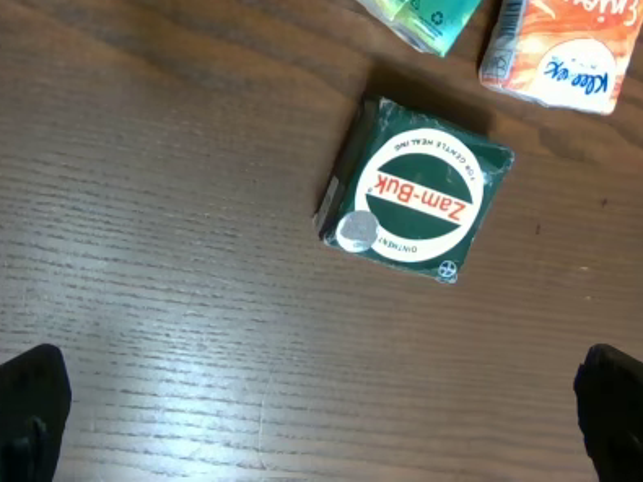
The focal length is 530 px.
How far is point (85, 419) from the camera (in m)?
0.227
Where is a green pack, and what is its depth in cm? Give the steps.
Location: (420, 171)
Opposite edges: (337, 162), (481, 222)
Apparent span = √((481 − 337)² + (222 − 162)²) = 156 px
Actual span ≈ 6.4 cm
Distance = focal length × actual span / apparent span = 530 × 6.4 / 156 = 21.7 cm
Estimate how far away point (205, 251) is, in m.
0.222
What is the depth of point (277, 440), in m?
0.252
